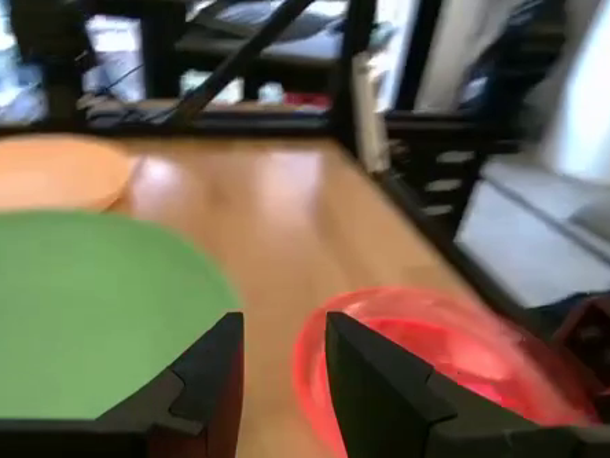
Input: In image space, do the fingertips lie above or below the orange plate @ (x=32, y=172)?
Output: The fingertips appear below the orange plate @ (x=32, y=172) in the shot.
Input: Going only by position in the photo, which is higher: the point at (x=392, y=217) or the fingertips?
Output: In the photo, the point at (x=392, y=217) appears higher than the fingertips.
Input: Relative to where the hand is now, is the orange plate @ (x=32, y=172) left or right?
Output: The orange plate @ (x=32, y=172)? left.
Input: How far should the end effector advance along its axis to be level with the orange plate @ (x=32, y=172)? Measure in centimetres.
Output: 36.2 cm in the pointing direction.
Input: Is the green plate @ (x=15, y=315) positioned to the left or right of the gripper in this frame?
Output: That's left.
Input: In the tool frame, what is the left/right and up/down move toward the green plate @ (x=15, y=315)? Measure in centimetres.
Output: It's 14.3 cm to the left and 6.9 cm down.
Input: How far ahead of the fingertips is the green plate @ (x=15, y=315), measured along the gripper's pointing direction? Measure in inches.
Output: 5.3 in more.
